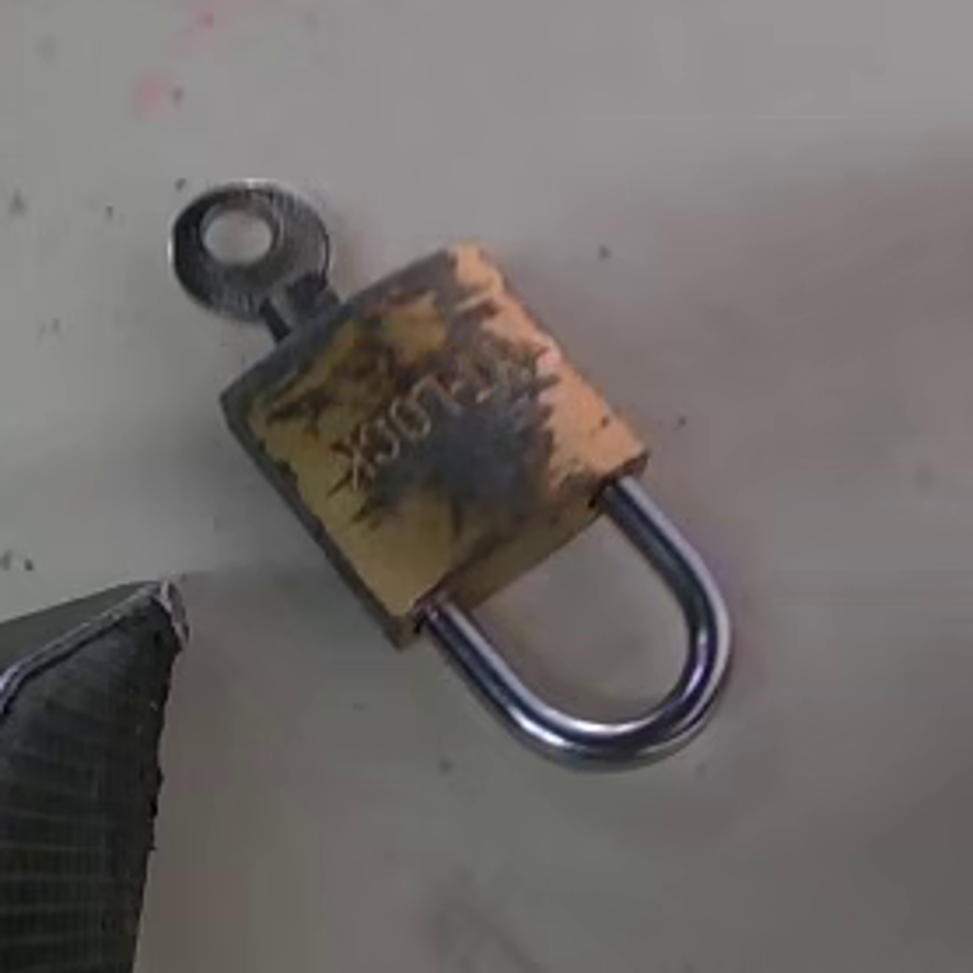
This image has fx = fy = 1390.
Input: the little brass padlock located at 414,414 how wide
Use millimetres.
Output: 22 millimetres
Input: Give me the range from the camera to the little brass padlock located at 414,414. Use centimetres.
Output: 10.0 centimetres
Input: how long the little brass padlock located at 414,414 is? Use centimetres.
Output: 5.9 centimetres
